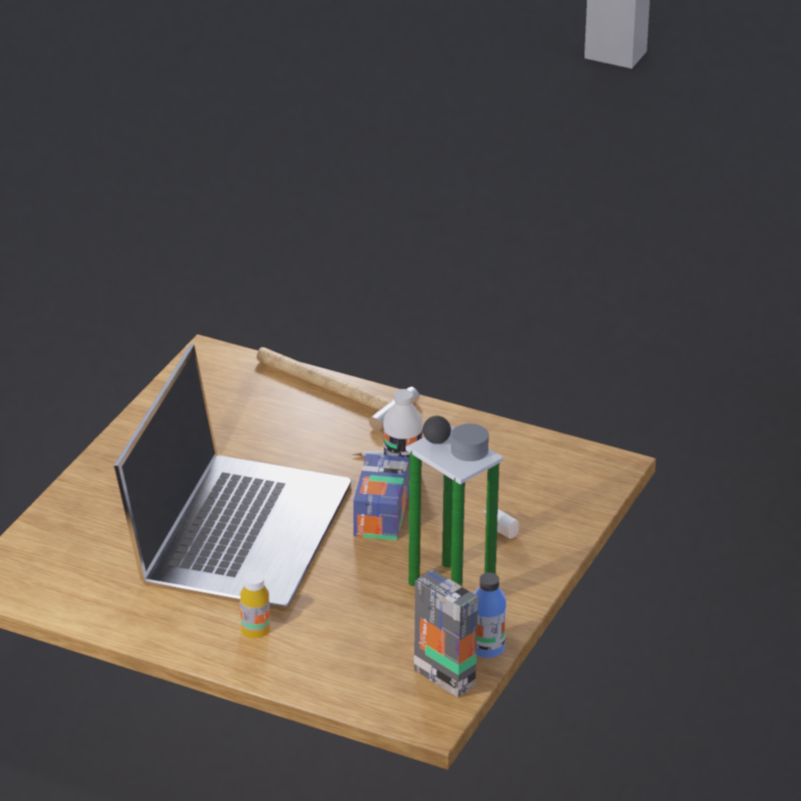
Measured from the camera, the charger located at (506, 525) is 482 cm away.
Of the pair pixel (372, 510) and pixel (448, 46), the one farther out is pixel (448, 46).
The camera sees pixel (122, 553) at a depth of 479 cm.
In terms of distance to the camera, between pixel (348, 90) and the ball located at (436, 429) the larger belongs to pixel (348, 90).
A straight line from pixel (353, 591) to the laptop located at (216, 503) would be 31 cm long.
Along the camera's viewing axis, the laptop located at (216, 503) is 488 cm out.
